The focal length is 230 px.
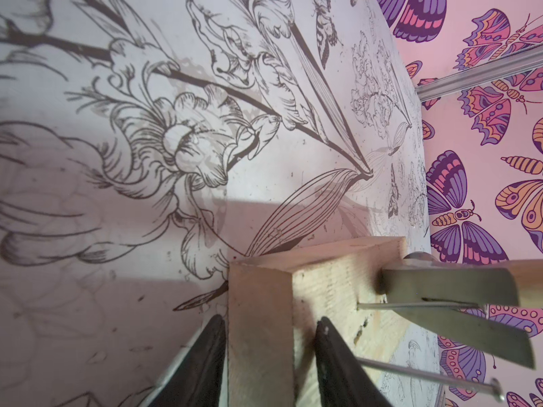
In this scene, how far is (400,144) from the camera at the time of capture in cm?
42.6

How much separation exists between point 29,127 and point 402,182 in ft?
1.56

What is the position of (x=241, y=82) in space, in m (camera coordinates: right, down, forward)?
(-0.017, -0.064, 0.129)

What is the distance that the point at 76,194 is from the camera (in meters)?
0.07

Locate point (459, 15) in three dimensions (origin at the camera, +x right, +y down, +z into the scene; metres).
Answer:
(0.368, -0.345, 0.440)

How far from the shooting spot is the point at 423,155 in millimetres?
636

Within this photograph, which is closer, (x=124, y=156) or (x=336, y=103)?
(x=124, y=156)

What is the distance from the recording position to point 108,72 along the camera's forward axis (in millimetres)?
81

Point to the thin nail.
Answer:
(414, 305)

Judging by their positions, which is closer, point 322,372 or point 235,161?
point 322,372

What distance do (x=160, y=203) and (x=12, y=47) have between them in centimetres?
5.8

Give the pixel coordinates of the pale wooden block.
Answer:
(260,292)

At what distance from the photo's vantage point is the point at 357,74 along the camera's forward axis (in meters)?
0.28

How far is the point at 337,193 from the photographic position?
21.2cm

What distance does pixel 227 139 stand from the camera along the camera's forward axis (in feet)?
0.39

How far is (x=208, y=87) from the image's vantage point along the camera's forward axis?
11.2 cm

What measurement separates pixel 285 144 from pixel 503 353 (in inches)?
5.57

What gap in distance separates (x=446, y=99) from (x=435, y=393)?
0.71m

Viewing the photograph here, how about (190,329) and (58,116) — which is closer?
(58,116)
